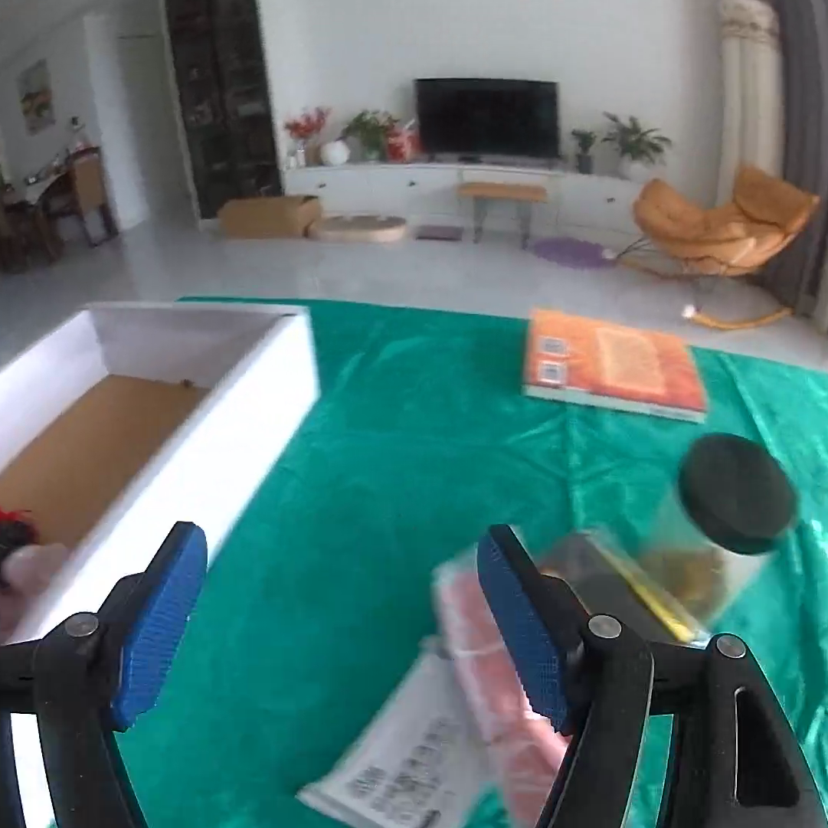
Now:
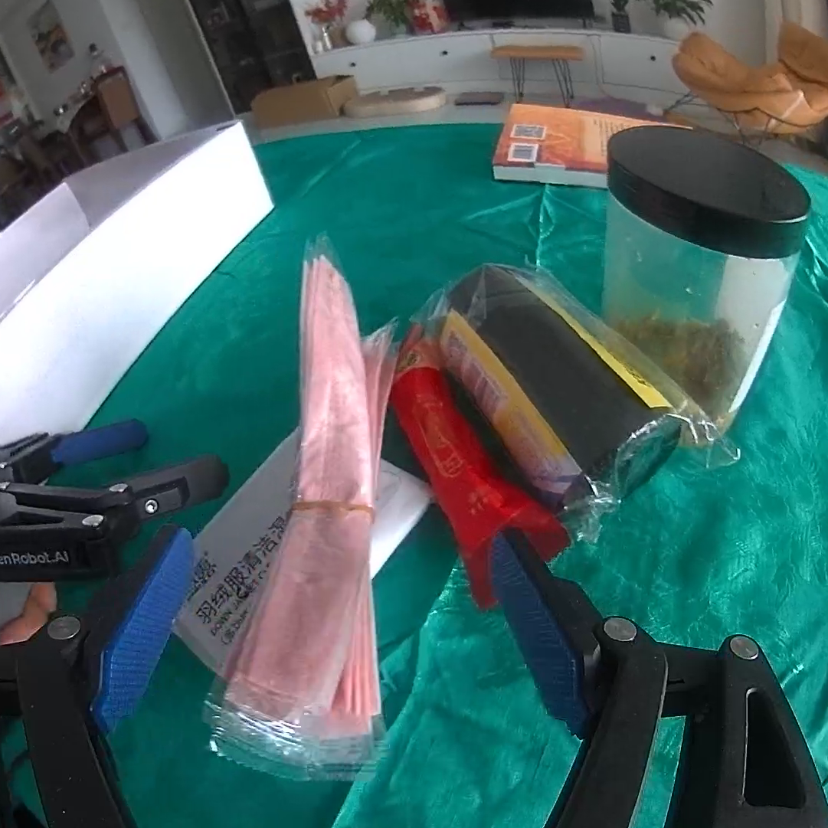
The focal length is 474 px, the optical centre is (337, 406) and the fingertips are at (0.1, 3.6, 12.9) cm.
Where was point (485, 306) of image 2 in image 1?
[581, 573]
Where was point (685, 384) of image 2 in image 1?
[696, 612]
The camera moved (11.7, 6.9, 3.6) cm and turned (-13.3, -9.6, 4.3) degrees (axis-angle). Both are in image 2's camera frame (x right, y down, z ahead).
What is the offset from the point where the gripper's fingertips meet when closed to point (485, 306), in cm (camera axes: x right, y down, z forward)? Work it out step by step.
Same point in image 1: (581, 573)
Lens distortion: too large to triangulate
Estimated depth ≈ 17.6 cm
Right of the camera ≈ 5.8 cm
Down from the camera ≈ -3.9 cm
Offset = (right, down, depth) - fingertips = (5.8, -3.9, 17.6) - (0.1, 3.6, 12.9) = (5.7, -7.5, 4.7) cm
Between the fingers? no
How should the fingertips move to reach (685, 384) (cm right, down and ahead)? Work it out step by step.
Same point in image 1: (696, 612)
Lens distortion: too large to triangulate
Estimated depth ≈ 14.2 cm
Right of the camera ≈ 13.0 cm
Down from the camera ≈ -0.8 cm
Offset = (right, down, depth) - fingertips = (13.0, -0.8, 14.2) - (0.1, 3.6, 12.9) = (12.9, -4.4, 1.3) cm
Between the fingers? no
